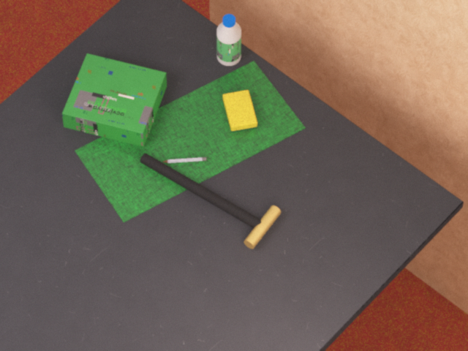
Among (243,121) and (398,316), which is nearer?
(243,121)

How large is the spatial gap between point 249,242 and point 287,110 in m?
0.382

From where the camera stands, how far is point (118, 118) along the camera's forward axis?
13.957 ft

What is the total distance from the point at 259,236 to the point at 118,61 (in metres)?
0.559

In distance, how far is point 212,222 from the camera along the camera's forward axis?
13.698 ft

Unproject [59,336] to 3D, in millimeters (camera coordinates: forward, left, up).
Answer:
(4020, 376, -348)

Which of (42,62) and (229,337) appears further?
(42,62)

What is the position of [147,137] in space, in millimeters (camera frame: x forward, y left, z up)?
(4293, 200, 88)

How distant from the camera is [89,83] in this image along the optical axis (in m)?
4.305

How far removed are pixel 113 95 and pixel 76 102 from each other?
0.285 ft

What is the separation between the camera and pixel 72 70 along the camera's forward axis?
4.397 meters

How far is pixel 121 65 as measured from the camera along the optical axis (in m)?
4.333

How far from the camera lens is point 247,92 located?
170.60 inches

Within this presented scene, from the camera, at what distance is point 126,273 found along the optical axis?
4.105 meters

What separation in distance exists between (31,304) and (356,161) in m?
0.812

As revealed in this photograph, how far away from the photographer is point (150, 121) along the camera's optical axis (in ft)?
14.044

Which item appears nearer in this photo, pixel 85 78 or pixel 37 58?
pixel 85 78
